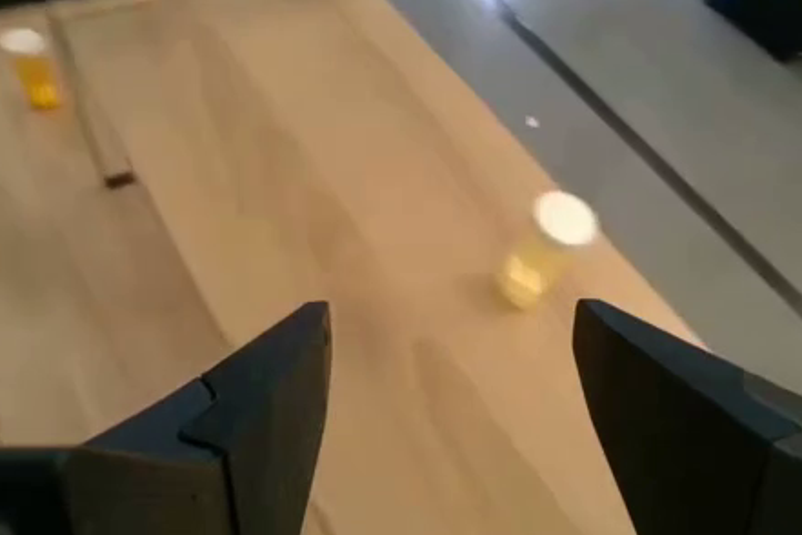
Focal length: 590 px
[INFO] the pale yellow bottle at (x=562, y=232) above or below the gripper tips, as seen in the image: above
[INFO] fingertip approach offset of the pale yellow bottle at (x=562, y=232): 12.3 cm
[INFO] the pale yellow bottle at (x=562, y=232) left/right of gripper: right
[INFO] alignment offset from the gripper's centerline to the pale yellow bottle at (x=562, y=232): right 5.2 cm, down 3.0 cm
